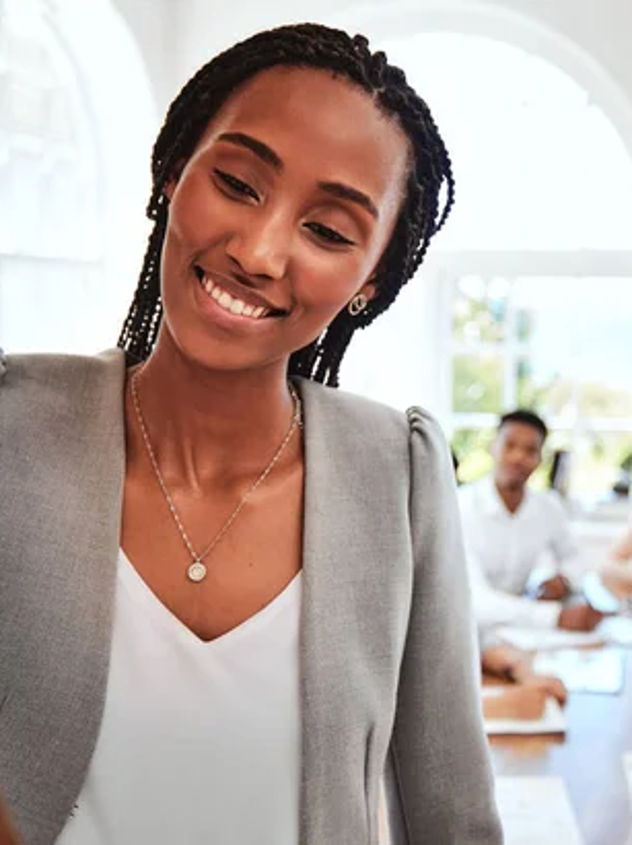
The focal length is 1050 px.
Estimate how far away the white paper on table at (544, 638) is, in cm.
301.4
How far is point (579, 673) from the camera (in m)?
2.765
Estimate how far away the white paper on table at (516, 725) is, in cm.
228.3
